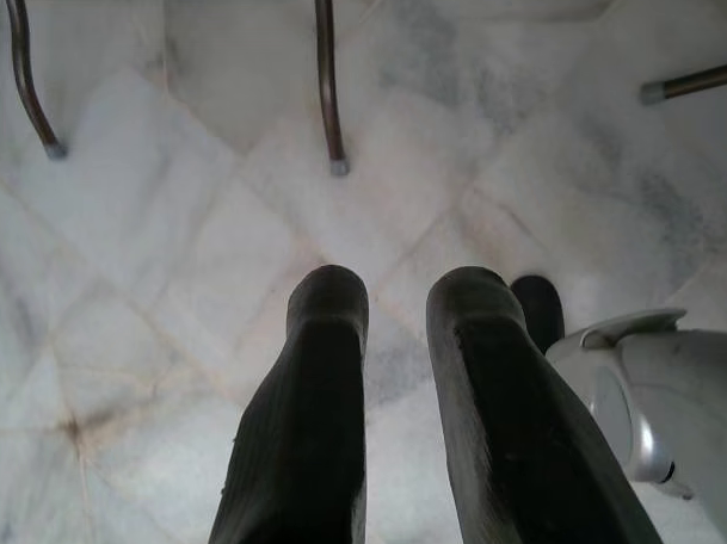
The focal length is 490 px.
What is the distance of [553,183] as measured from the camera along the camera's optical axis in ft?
1.996

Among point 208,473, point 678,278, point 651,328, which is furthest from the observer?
point 208,473

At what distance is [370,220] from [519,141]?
8.52 inches

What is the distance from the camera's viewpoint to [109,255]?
718 mm

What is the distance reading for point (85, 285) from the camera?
726mm

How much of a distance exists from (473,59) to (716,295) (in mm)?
418

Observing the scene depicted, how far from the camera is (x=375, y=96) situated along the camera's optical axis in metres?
0.647

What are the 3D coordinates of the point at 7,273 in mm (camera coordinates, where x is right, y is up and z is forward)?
(-561, -3, 754)

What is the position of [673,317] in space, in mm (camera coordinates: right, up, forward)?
(204, -30, 315)

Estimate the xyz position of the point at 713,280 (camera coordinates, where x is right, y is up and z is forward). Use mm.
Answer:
(421, -11, 576)

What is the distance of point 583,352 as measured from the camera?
1.077 ft

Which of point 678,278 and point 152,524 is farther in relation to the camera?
point 152,524

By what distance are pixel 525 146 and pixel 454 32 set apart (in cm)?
17.8

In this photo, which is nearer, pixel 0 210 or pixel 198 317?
pixel 198 317

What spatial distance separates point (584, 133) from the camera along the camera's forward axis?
0.602 meters

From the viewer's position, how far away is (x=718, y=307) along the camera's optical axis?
1.887 feet

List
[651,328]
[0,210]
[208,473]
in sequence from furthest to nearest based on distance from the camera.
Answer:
[0,210] > [208,473] > [651,328]

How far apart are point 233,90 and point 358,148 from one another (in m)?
0.203

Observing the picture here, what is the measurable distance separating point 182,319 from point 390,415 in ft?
1.073

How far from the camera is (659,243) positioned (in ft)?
1.929

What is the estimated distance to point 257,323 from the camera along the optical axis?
67.4 centimetres

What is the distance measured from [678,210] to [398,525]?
0.538m

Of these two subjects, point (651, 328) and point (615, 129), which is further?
point (615, 129)
